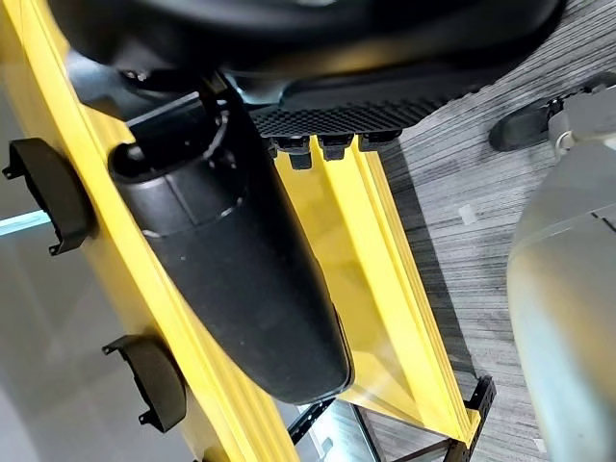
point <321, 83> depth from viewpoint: 0.048 metres
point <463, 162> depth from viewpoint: 0.662 metres
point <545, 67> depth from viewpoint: 0.519 metres
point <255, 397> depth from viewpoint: 0.303 metres
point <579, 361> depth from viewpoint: 0.143 metres
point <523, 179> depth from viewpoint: 0.600 metres
